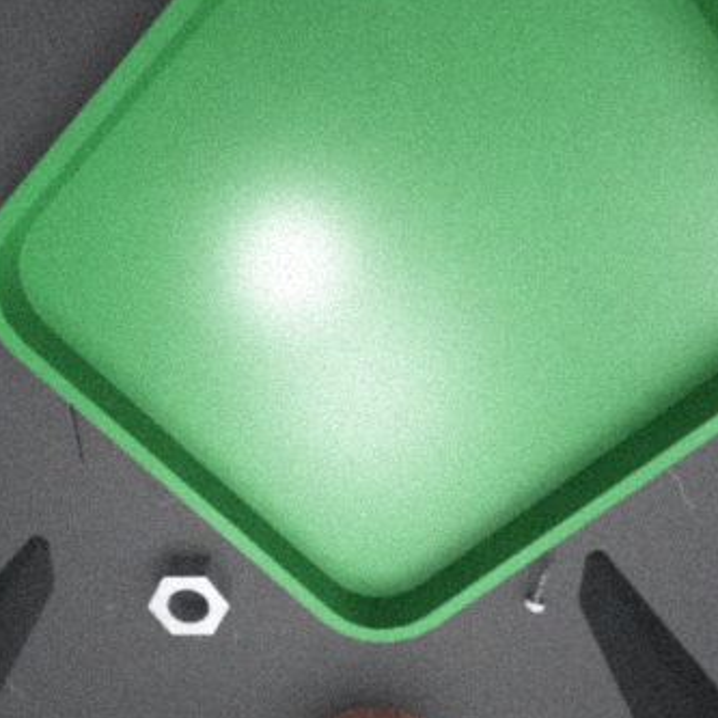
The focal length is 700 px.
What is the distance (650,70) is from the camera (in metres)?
0.307

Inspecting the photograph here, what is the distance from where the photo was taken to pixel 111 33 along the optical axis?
0.297 metres

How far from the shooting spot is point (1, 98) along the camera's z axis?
0.994 ft

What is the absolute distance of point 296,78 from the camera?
0.993 feet

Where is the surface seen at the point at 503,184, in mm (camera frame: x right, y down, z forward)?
(62, -76, 320)

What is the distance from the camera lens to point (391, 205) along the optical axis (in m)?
0.321

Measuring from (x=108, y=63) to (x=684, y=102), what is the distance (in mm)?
242

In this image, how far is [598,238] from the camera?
32.9cm

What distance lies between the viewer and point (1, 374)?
345mm

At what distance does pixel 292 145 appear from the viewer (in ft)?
1.021

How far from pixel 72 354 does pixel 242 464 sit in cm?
10.2

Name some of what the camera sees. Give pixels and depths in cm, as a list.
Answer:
- bolt [535,596]: 38.9 cm
- nut [192,609]: 38.7 cm
- tray [443,208]: 32.2 cm

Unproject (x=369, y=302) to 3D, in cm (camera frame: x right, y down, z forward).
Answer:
(0.4, -2.6, 33.6)

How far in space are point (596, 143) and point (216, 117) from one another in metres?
0.163
